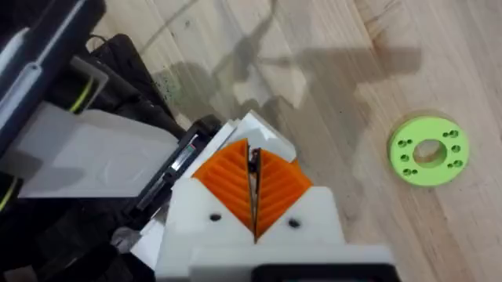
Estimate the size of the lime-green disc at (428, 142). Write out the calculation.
True span ≈ 8.8 cm
Opposite edges: (428, 116), (428, 186)
Apparent span = 186 − 116 = 70 px
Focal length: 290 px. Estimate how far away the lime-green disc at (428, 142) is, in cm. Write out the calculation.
Distance = focal length × true span ÷ apparent span = 290 × 8.8 ÷ 70 = 36.5 cm
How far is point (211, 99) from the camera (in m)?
0.407
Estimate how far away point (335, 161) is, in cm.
39.5
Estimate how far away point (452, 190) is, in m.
0.374
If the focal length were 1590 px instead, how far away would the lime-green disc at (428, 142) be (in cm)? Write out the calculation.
Distance = focal length × true span ÷ apparent span = 1590 × 8.8 ÷ 70 = 199.9 cm
